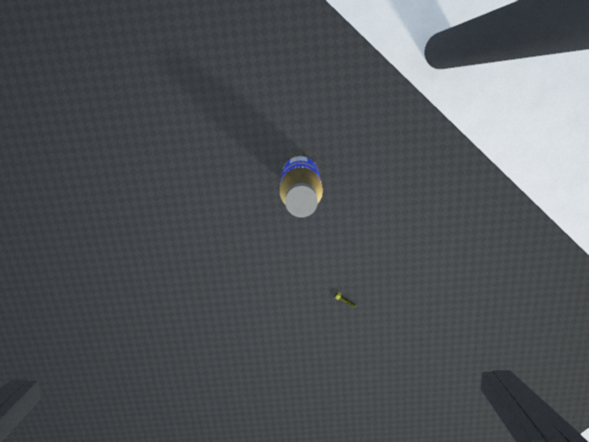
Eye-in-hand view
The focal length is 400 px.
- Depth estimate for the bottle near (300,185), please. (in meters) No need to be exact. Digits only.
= 0.37
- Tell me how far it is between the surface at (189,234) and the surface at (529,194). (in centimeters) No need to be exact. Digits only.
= 101
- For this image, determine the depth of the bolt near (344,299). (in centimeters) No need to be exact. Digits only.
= 56
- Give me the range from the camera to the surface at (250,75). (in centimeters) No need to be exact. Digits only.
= 47
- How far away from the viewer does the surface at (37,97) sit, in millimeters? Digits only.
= 481
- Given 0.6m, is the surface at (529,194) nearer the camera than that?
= No
